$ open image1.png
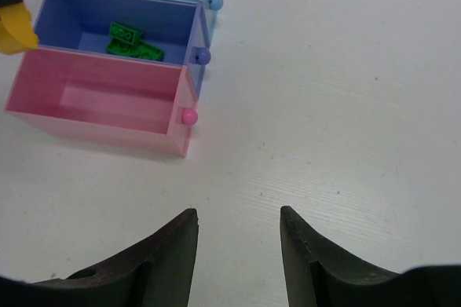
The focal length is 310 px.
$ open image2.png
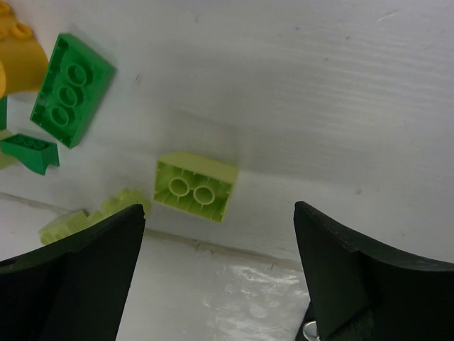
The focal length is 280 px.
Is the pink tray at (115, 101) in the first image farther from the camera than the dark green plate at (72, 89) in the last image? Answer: yes
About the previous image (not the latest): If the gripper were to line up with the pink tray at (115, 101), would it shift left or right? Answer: left
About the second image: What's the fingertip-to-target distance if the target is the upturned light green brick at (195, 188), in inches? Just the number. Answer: 1.0
